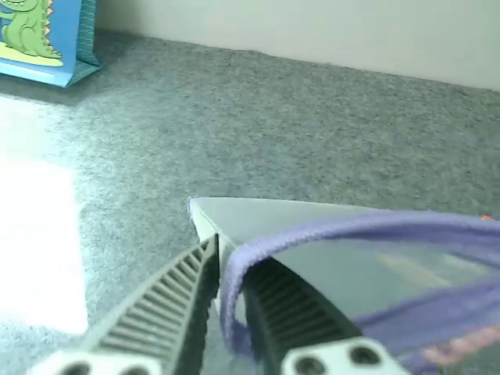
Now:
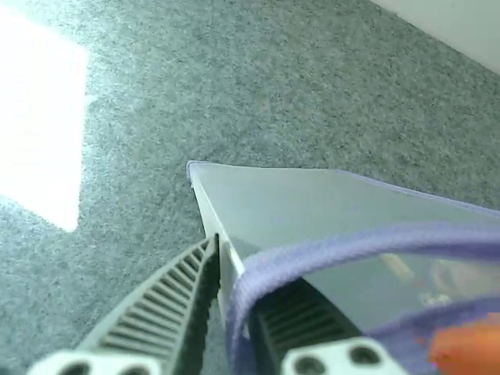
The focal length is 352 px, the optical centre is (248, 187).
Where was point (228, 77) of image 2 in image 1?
[199, 154]
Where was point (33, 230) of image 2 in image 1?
[45, 340]
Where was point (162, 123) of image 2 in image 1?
[149, 208]
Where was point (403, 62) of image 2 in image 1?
[350, 97]
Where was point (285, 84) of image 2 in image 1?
[252, 145]
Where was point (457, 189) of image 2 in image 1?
[444, 185]
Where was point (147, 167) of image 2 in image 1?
[143, 251]
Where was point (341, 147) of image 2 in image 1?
[319, 181]
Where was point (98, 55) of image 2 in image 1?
[80, 170]
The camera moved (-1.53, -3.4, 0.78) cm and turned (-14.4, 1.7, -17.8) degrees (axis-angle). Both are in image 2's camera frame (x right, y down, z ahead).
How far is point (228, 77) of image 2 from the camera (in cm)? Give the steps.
Same point in image 1: (199, 154)
Lens distortion: small
With the camera's turn undone = (199, 154) rotated by (14.4, -1.7, 17.8) degrees = (213, 45)
Disparity in y = 45 - 77 = -32 px
Pixels from centre = 45 - 187 = -142 px
Depth = (focal length * move down - pixels from centre * move ahead) / disparity = (352 * (-3.4) - (-142) * 0.78) / (-32) = (-1196.8 - (-110.76)) / (-32) = -1086.04 / (-32) = 33.9 cm
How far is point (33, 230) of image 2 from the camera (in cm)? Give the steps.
Same point in image 1: (45, 340)
Lens distortion: small
With the camera's turn undone = (45, 340) rotated by (14.4, -1.7, 17.8) degrees = (19, 180)
Disparity in y = 180 - 230 = -50 px
Pixels from centre = 180 - 187 = -7 px
Depth = (focal length * move down - pixels from centre * move ahead) / disparity = (352 * (-3.4) - (-7) * 0.78) / (-50) = (-1196.8 - (-5.46)) / (-50) = -1191.34 / (-50) = 23.8 cm
